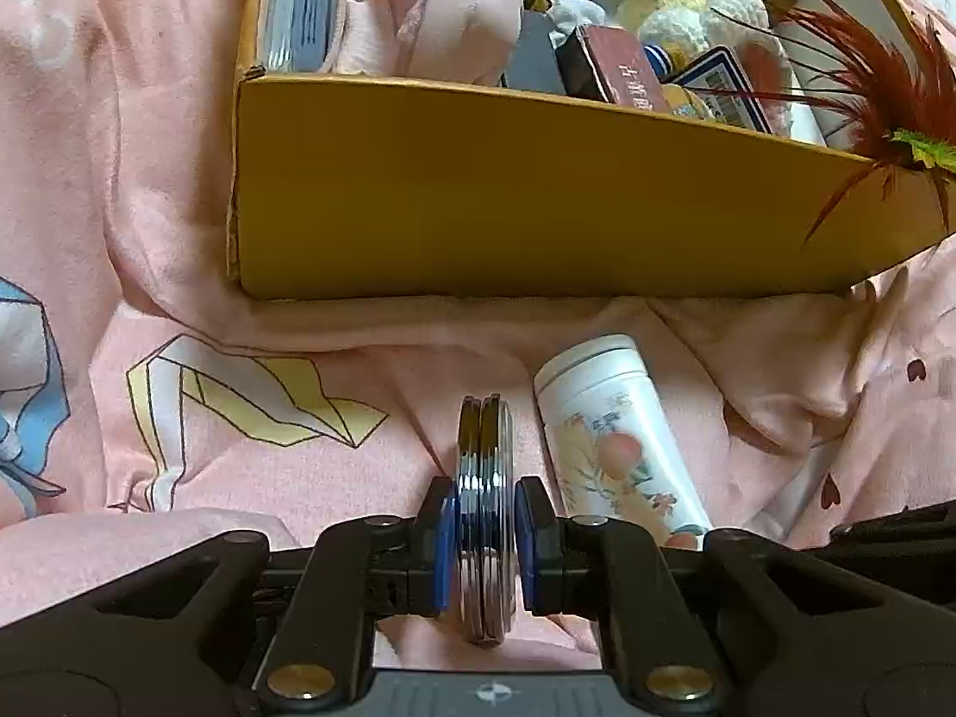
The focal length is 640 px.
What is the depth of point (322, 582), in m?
0.079
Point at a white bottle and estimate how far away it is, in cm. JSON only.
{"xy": [615, 456], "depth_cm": 21.3}
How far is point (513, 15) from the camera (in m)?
0.140
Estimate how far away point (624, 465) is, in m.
0.211
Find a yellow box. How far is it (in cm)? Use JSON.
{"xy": [366, 183], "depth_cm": 15.6}
